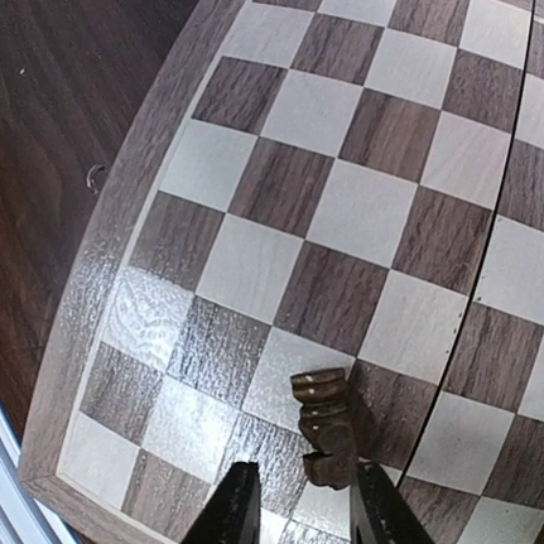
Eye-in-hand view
Input: Determine whether the chessboard at pixel column 410, row 178 is within 40 mm of the end-effector fingertips.
Output: No.
Input: Sideways move to line up with the brown turned wooden chessman at pixel column 326, row 427, please. No need to be exact. Use a full sentence.
Output: The left-right offset of the brown turned wooden chessman at pixel column 326, row 427 with respect to the end effector is 7 mm right.
Input: How far past the fingertips, in the pointing direction, is the brown turned wooden chessman at pixel column 326, row 427? No need to be exact. Use a full sentence.
Output: The axial distance from the jaws to the brown turned wooden chessman at pixel column 326, row 427 is 26 mm.
